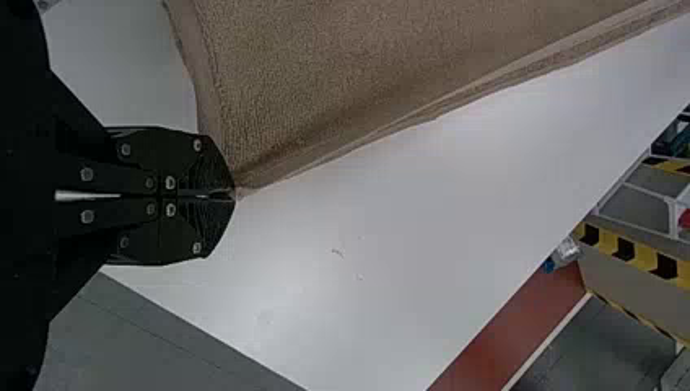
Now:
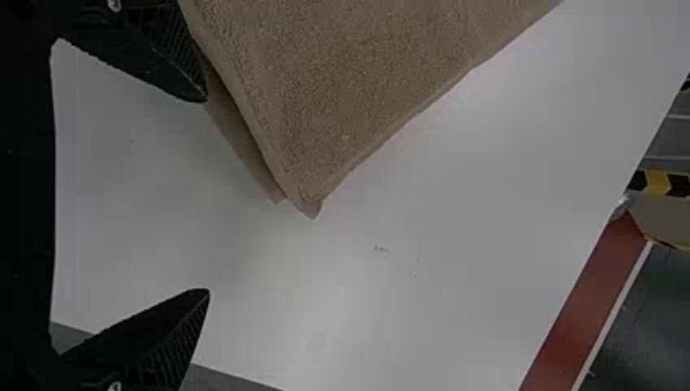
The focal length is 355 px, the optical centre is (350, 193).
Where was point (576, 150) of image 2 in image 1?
[522, 207]
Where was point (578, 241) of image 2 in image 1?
[505, 281]
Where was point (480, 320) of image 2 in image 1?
[406, 327]
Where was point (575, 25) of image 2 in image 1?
[544, 105]
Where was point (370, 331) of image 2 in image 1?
[312, 315]
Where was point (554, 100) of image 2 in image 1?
[512, 162]
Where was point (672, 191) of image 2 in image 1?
[618, 253]
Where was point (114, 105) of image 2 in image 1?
[154, 97]
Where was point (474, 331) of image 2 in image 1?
[398, 335]
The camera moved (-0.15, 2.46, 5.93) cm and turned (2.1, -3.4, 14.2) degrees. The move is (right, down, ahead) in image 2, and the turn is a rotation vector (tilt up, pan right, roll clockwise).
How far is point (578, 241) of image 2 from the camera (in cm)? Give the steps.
Match in image 1: (505, 281)
Lens distortion: small
Corrected for the turn = (505, 281) rotated by (-2.1, 3.4, -14.2) degrees = (551, 253)
Disparity in x = 551 − 578 = -27 px
Pixels from centre = 551 − 350 = 201 px
Depth = (focal length × move right − pixels from centre × move ahead) ÷ disparity = (355 × (-0.15) − 201 × 5.93) ÷ (-27) = (-53.25 − 1191.93) ÷ (-27) = -1245.18 ÷ (-27) = 46.1 cm
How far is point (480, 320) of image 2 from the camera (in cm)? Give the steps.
Match in image 1: (406, 327)
Lens distortion: small
Corrected for the turn = (406, 327) rotated by (-2.1, 3.4, -14.2) degrees = (462, 323)
Disparity in x = 462 − 480 = -18 px
Pixels from centre = 462 − 350 = 112 px
Depth = (focal length × move right − pixels from centre × move ahead) ÷ disparity = (355 × (-0.15) − 112 × 5.93) ÷ (-18) = (-53.25 − 664.16) ÷ (-18) = -717.41 ÷ (-18) = 39.9 cm
